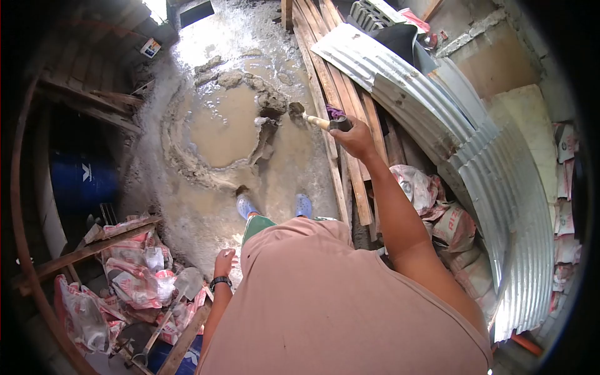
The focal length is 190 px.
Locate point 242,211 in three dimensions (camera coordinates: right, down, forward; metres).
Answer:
(-0.368, 0.118, 1.369)

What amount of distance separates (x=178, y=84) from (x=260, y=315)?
1970 mm

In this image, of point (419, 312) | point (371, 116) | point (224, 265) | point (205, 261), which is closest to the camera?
point (419, 312)

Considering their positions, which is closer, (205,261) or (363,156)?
(363,156)

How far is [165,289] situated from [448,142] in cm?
237.1

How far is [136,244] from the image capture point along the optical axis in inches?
43.88

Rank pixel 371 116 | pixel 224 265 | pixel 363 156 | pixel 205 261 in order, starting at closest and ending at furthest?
1. pixel 363 156
2. pixel 224 265
3. pixel 371 116
4. pixel 205 261

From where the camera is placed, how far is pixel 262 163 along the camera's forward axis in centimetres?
142.4

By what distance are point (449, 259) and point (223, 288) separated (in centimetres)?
177.1

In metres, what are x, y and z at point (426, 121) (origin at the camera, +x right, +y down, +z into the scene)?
(0.839, -0.459, 0.932)

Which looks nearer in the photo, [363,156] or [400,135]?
[363,156]

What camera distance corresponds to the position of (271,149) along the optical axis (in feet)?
4.660

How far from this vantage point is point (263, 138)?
4.441 ft

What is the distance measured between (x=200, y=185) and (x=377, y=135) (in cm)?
144.0

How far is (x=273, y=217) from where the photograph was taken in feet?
4.778

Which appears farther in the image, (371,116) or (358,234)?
(358,234)

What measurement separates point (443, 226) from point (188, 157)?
2.079 meters

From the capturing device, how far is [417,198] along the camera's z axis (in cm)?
125.6

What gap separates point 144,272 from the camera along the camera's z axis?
3.633 feet

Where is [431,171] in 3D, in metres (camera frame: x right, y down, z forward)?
(1.243, -0.215, 1.396)

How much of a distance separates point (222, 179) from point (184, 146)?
425 mm

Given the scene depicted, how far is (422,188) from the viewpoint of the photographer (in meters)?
1.238

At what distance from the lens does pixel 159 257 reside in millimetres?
1223
